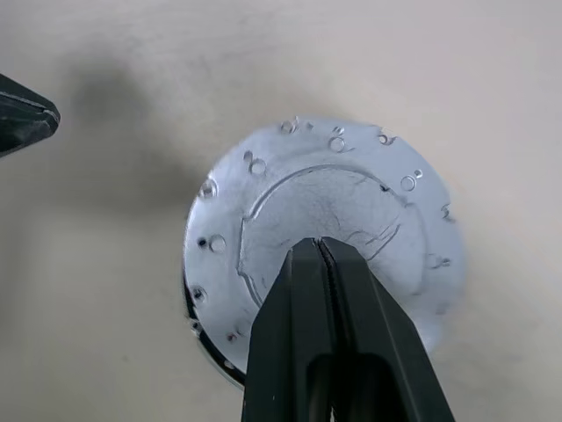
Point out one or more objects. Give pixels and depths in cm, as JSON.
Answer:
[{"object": "silver lid", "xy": [324, 212], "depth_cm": 10.7}]

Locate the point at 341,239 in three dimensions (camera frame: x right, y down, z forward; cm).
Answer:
(1.9, 0.8, 10.6)

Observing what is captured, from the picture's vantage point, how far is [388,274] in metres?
0.104

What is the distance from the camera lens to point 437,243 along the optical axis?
110mm

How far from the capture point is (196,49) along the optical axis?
197 millimetres

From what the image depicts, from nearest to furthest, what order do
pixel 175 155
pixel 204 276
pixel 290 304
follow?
pixel 290 304 < pixel 204 276 < pixel 175 155

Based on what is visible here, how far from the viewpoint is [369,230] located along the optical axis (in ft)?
0.349

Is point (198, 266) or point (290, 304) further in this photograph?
point (198, 266)

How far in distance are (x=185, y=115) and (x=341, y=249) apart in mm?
127

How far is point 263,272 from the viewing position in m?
0.100

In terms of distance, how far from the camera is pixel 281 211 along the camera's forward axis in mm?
105

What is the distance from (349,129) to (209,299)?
0.225ft

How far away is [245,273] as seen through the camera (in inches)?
3.94

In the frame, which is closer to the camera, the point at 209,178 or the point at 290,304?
the point at 290,304

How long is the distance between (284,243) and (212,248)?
21mm

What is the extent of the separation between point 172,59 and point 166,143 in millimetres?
56

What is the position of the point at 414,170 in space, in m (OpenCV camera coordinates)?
(0.045, -0.014, 0.112)

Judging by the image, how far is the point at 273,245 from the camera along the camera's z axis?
0.337ft
